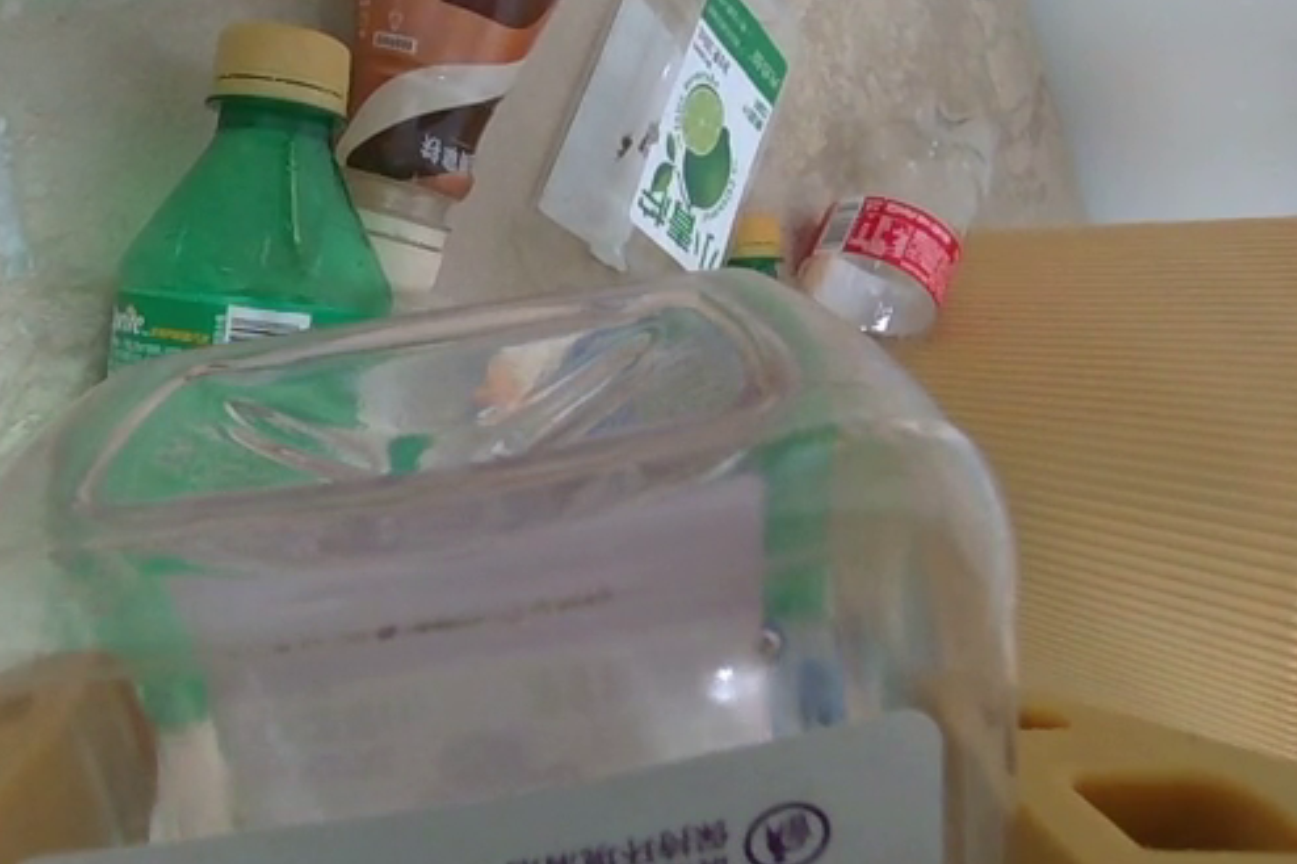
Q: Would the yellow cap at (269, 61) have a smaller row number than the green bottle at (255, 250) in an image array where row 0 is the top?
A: yes
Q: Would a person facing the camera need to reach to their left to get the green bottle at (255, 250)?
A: no
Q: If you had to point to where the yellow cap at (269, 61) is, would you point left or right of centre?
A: left
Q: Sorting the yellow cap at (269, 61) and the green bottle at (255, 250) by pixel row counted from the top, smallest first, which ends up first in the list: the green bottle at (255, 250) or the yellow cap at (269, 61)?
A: the yellow cap
